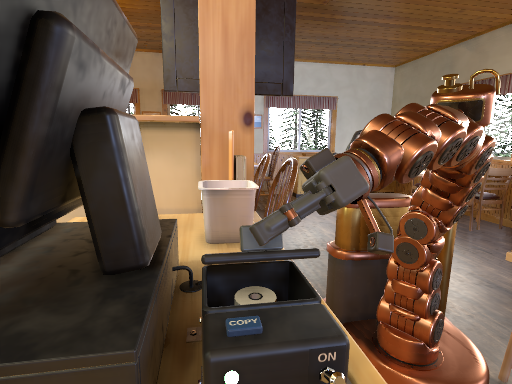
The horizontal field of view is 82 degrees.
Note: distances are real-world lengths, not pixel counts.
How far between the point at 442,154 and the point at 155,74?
20.712 feet

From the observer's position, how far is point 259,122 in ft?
20.876

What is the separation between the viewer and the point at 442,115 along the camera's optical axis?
0.427 meters

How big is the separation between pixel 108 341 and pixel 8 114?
0.683ft

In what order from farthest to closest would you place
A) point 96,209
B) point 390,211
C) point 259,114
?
1. point 259,114
2. point 390,211
3. point 96,209

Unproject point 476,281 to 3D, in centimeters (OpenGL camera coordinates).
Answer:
(192.7, -78.2, -257.5)

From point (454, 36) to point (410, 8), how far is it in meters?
1.600

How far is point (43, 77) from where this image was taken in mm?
249

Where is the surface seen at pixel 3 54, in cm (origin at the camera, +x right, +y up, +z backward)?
(-19.6, 10.6, -22.8)

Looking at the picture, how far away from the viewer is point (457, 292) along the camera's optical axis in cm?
238.1

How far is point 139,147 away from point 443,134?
0.416 metres

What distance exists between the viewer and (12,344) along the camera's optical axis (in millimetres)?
234

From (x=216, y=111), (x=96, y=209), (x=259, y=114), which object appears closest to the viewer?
(x=96, y=209)

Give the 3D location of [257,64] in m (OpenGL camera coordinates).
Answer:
(0.007, 0.558, -1.290)

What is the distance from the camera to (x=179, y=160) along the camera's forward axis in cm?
110.1

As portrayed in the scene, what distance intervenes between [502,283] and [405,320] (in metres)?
2.500

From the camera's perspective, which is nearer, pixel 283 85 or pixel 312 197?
pixel 312 197

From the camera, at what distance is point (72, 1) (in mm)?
296

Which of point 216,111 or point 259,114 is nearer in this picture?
point 216,111

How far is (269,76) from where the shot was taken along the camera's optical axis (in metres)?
1.308

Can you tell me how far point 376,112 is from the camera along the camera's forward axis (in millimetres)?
6815

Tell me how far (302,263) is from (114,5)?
109.04 inches
